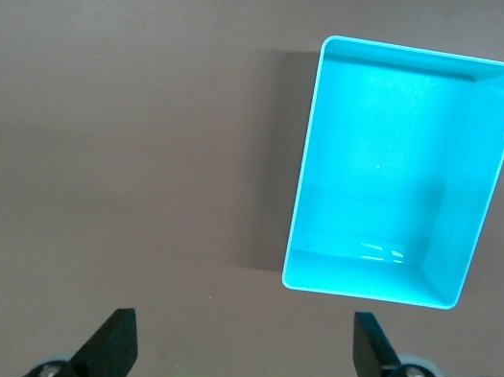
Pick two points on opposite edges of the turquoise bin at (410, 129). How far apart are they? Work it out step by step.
Real size: about 25.1 cm
Edges: (303, 159), (493, 191)
Size in the image = sqrt((493 - 303)^2 + (191 - 159)^2) = 193 px
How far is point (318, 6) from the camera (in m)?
0.50
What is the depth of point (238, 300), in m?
0.62
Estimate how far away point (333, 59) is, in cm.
51.2
